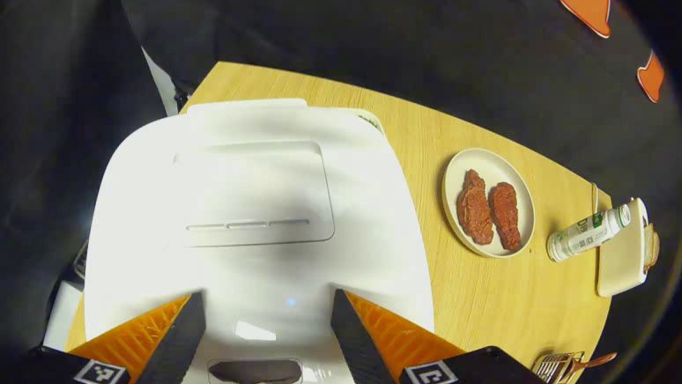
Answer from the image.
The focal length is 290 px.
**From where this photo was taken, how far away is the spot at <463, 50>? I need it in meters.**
about 0.415m

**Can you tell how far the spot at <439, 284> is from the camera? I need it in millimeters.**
about 357mm

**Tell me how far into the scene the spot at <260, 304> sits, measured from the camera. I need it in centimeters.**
about 14.4cm

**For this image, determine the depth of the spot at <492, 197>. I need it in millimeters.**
about 427mm

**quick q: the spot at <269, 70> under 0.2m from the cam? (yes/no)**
no

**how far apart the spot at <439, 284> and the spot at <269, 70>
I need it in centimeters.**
about 53.3cm

